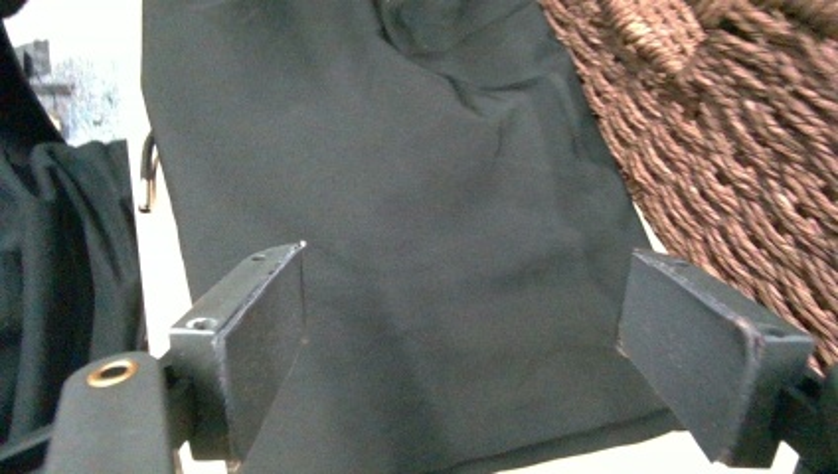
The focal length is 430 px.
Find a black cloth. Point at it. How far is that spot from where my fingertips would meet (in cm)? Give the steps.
Where the fingertips would meet: at (452, 261), depth ~ 11.2 cm
Black cloth: at (376, 131), depth ~ 19.8 cm
Forward = object depth - fingertip depth = 19.8 - 11.2 = 8.6 cm
Right of the fingertips ~ -2.8 cm
Down from the fingertips ~ -5.5 cm
Distance = sqrt(forward**2 + right**2 + down**2) = sqrt(8.6**2 + (-2.8)**2 + (-5.5)**2) = 10.6 cm
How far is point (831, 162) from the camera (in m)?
0.131
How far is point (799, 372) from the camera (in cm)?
6.4
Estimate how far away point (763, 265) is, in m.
0.165
